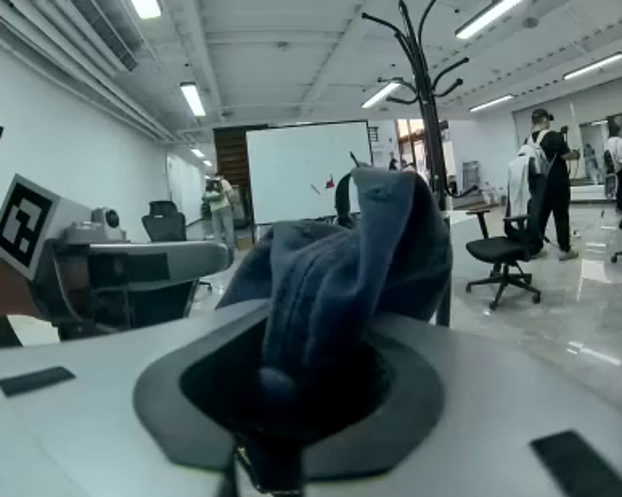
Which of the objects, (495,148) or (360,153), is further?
(495,148)

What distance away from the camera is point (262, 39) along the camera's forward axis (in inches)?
82.15

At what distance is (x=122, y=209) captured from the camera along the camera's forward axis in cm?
310.3

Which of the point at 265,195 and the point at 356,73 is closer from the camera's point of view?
the point at 265,195

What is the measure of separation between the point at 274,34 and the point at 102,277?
3.08m

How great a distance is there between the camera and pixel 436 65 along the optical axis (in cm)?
303.4

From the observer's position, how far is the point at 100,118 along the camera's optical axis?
7.544 feet

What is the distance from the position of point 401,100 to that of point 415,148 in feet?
15.15

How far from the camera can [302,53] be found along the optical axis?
8.289 feet

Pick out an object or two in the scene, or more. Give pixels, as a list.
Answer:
- dark blue cap (346, 258)

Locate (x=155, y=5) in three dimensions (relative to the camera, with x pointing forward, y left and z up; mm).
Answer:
(959, 1130, 1666)

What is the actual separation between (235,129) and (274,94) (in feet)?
3.43

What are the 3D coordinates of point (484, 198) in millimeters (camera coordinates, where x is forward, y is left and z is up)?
(5679, -4598, 1067)

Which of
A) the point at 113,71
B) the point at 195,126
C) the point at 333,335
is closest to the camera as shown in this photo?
the point at 333,335

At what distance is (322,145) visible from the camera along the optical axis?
2133 mm

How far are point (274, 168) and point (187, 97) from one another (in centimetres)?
190.6

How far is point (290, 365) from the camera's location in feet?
0.30

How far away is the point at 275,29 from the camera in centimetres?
194.9
